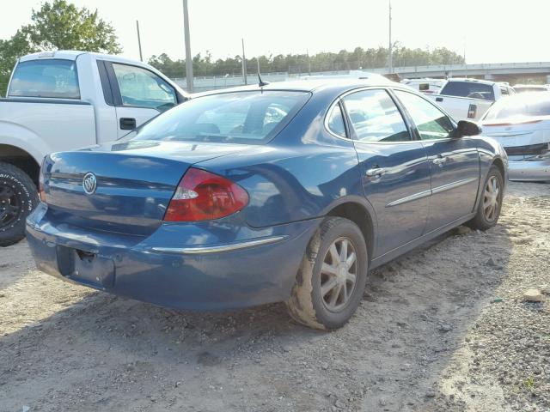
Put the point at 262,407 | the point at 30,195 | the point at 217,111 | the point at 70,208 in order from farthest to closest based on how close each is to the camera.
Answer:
1. the point at 30,195
2. the point at 217,111
3. the point at 70,208
4. the point at 262,407

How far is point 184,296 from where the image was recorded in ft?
9.44

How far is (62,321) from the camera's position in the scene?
12.2 feet

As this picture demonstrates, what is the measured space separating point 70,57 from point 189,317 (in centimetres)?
388

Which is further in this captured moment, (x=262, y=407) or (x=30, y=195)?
(x=30, y=195)

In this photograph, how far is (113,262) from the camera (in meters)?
2.96

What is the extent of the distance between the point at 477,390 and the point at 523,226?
144 inches

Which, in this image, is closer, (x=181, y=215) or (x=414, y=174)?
(x=181, y=215)

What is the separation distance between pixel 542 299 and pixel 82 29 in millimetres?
42445

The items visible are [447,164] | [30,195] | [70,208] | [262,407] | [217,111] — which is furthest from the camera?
[30,195]

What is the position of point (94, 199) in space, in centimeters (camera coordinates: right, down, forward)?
(-100, -4, 311)

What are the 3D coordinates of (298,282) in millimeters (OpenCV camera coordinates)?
(137, 445, 3254)

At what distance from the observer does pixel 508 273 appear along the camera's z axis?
4.45 m

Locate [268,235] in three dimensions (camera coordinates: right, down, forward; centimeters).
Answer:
(-3, 16, 297)

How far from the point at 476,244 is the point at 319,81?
238 cm

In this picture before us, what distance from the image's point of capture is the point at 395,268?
471 centimetres

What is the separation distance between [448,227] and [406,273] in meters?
0.64

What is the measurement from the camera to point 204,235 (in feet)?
9.24

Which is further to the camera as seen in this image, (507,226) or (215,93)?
(507,226)

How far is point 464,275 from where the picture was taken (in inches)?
176

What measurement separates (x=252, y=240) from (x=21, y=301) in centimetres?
215

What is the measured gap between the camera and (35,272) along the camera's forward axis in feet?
15.6

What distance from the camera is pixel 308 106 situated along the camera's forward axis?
3.57m
